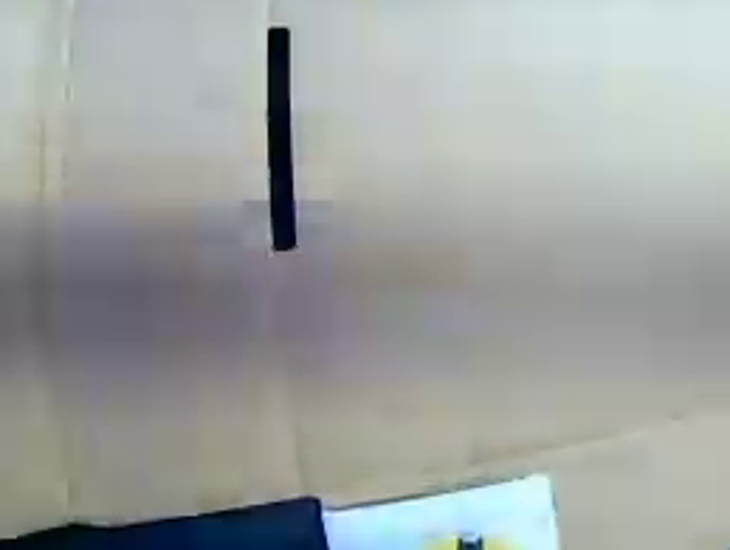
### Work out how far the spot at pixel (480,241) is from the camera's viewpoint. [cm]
11.9 centimeters

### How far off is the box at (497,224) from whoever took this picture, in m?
0.121 meters

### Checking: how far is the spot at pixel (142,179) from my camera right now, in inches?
4.2 inches

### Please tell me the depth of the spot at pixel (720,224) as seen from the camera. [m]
0.134 meters

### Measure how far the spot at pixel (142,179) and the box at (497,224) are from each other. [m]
0.071 meters

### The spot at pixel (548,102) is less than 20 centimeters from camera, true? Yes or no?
yes

